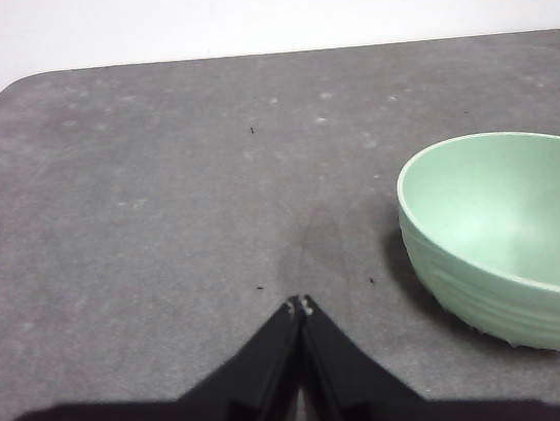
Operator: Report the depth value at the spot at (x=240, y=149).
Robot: It's roughly 47.5cm from the lens.
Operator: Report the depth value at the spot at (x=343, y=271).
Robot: It's roughly 31.3cm from the lens.
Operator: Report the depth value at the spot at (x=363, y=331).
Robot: It's roughly 26.8cm from the lens.
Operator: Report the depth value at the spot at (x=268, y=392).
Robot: It's roughly 8.2cm from the lens.
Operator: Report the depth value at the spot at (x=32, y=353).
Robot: It's roughly 27.4cm from the lens.
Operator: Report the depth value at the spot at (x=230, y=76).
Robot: It's roughly 66.8cm from the lens.
